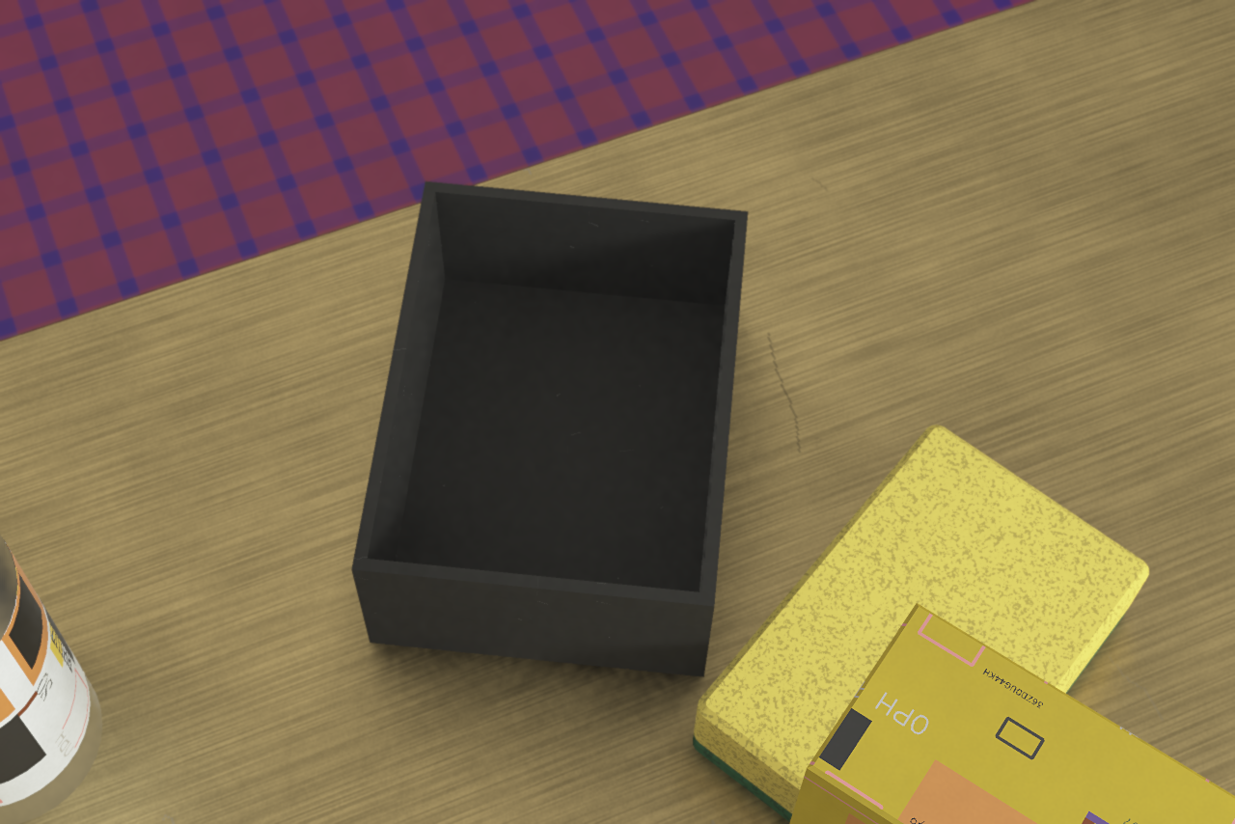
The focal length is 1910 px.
From the viewpoint of this photo, the sponge located at [895, 560] is 0.501 m away.
From the viewpoint of this photo, the tray located at [555, 430] is 0.548 m away.
From the viewpoint of this photo, the spot at pixel [344, 389] is 0.558 m away.
From the viewpoint of this photo, the spot at pixel [646, 522] is 0.535 m away.
From the viewpoint of this photo, the spot at pixel [1006, 644] is 0.490 m away.
From the viewpoint of this photo, the spot at pixel [502, 573] is 0.478 m away.
Seen from the camera, the spot at pixel [148, 1] lies at a depth of 1.841 m.
